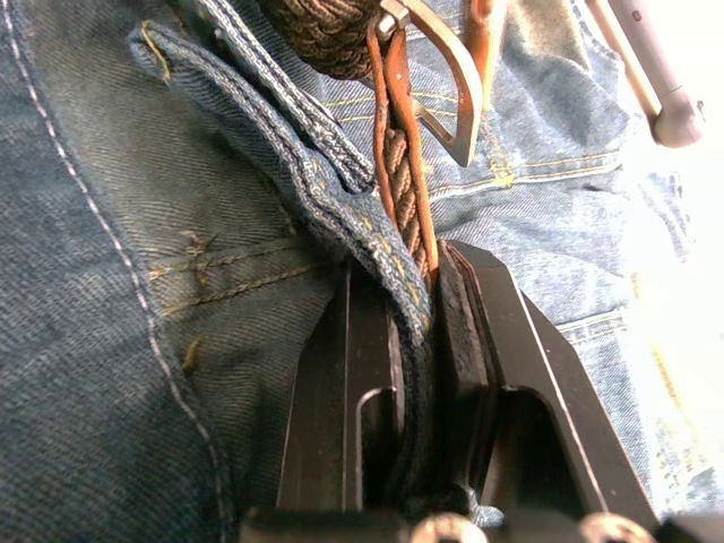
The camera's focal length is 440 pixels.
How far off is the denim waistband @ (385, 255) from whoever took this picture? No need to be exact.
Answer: The denim waistband @ (385, 255) lies at roughly 7 cm from the camera.
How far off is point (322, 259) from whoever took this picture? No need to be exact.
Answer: Point (322, 259) lies at roughly 10 cm from the camera.
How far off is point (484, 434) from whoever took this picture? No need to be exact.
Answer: Point (484, 434) lies at roughly 6 cm from the camera.
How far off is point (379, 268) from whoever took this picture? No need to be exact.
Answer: Point (379, 268) lies at roughly 7 cm from the camera.
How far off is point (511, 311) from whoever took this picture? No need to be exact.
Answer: Point (511, 311) lies at roughly 7 cm from the camera.
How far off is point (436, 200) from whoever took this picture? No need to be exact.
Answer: Point (436, 200) lies at roughly 13 cm from the camera.
